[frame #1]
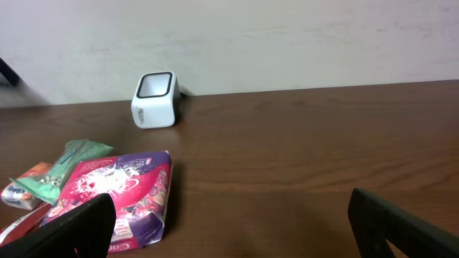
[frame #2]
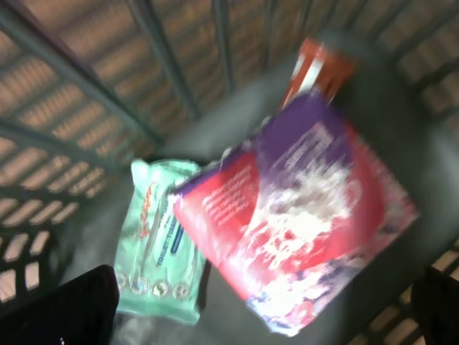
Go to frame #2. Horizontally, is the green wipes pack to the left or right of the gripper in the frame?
Left
